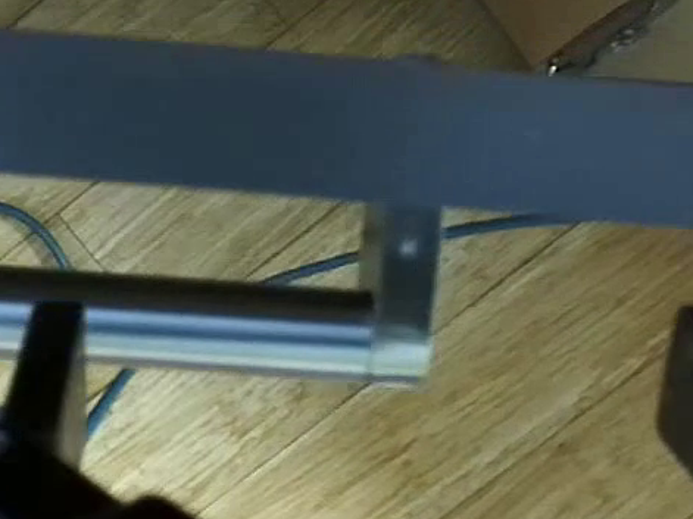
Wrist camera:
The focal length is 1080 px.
Estimate depth: the point at x=240, y=297. Measure in cm. Format: JSON
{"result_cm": 18.4}
For this image, determine the depth of the point at x=130, y=213. Measure in cm. Format: JSON
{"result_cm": 86.0}
Estimate depth: the point at x=499, y=274. Measure in cm. Format: JSON
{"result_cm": 93.0}
Give me the depth of the point at x=397, y=344. Measure in cm. Format: JSON
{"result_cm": 18.7}
Please tell me whether the point at x=474, y=488 or the point at x=656, y=113 is farther from the camera. Format: JSON
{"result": "point at x=474, y=488"}
